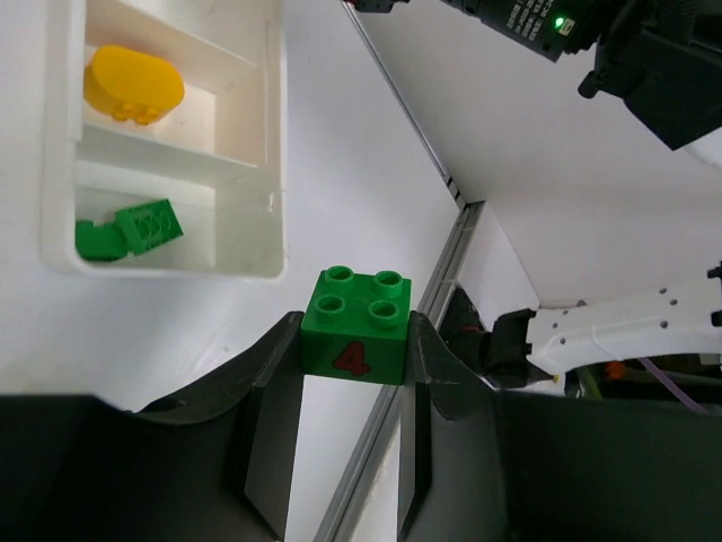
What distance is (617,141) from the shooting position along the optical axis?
60.0 centimetres

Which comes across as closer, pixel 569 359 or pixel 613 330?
pixel 613 330

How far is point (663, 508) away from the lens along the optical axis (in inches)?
1.23

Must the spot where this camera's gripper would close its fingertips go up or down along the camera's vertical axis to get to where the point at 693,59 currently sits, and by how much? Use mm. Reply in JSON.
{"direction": "up", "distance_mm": 112}

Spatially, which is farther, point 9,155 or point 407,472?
point 9,155

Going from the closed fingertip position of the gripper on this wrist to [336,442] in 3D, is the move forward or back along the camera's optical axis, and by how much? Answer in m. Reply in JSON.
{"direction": "back", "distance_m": 0.103}

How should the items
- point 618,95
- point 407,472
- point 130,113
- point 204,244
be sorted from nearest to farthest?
point 407,472 → point 618,95 → point 130,113 → point 204,244

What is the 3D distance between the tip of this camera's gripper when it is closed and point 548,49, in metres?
0.186

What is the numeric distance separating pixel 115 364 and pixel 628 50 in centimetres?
36.2

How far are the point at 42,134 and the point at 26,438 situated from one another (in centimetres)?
34.2

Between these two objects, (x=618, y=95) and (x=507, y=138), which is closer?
(x=618, y=95)

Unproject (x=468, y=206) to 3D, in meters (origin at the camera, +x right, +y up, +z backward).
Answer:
(0.188, 0.120, -0.773)

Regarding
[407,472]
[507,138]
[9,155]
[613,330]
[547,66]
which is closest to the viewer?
[407,472]

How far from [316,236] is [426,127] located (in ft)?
1.033

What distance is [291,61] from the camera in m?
0.474

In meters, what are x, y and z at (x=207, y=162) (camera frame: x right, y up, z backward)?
(-0.114, 0.083, -0.326)

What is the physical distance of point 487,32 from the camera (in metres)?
0.565

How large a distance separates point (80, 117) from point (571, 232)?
71.4 cm

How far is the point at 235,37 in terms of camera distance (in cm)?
37.6

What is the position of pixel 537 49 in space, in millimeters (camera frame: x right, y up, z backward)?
(92, 117, -228)

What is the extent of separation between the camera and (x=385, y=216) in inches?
22.35

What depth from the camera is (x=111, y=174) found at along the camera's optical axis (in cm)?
32.3

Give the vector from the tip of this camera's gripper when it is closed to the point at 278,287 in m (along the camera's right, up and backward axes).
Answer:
(-0.074, 0.005, -0.281)

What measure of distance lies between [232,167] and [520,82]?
0.443 meters

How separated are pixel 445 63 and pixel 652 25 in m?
0.463

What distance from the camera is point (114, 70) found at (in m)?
0.299

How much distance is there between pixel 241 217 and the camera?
359mm
